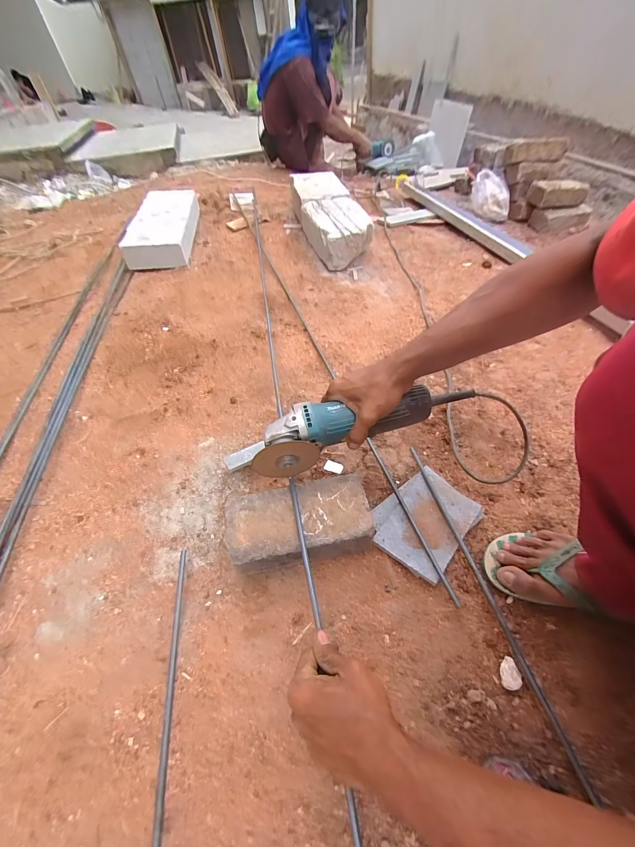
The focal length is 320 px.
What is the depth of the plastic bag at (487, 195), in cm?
134.3
